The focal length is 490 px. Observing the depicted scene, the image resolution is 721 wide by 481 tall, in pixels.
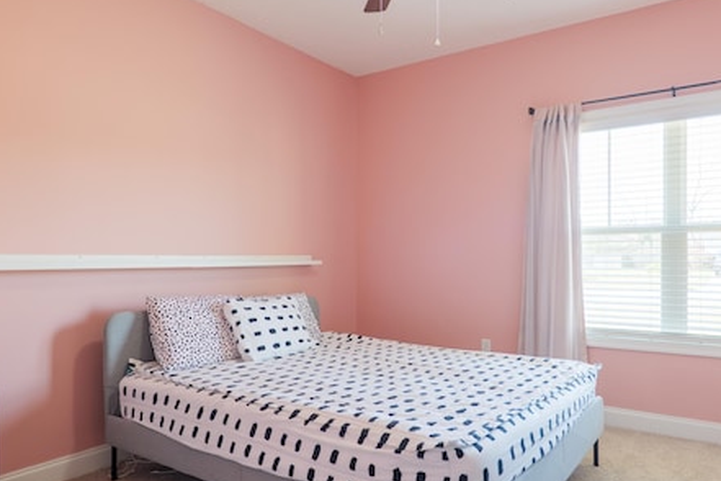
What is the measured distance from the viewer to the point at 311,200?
13.4 feet

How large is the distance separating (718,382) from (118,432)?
3453 mm

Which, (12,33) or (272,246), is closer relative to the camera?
(12,33)

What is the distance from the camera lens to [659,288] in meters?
3.05

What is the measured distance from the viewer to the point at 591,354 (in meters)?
3.26

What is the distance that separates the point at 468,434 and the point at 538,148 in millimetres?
2498

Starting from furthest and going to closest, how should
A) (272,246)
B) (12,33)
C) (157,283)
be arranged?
1. (272,246)
2. (157,283)
3. (12,33)

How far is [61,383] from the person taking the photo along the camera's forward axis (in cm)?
264

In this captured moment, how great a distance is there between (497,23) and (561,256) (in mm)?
1693

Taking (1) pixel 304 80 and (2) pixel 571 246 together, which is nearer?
(2) pixel 571 246

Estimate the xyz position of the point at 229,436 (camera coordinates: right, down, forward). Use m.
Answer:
(-0.54, 0.82, 2.04)

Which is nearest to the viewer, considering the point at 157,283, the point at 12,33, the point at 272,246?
the point at 12,33

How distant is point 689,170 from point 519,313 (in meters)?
1.47

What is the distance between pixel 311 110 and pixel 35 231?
7.28ft

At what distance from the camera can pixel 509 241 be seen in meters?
3.62

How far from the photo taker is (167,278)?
122 inches

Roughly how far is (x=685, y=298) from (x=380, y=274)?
237 centimetres

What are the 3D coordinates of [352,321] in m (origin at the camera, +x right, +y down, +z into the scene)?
(-0.06, 0.75, 4.44)

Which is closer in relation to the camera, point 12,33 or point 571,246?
point 12,33

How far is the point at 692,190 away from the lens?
9.71 feet

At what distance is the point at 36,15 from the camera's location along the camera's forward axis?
8.52 feet

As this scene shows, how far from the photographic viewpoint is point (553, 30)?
348cm

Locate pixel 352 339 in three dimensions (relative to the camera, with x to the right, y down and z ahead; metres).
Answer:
(-0.05, 0.69, 3.36)
